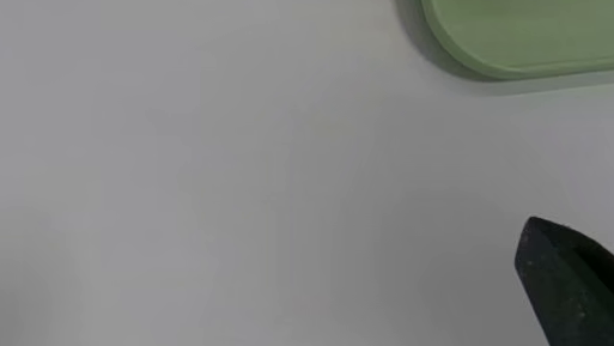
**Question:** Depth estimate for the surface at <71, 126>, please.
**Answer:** 289 millimeters

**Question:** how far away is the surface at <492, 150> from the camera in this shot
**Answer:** 333 millimeters

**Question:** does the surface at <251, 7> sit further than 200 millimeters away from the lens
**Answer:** yes

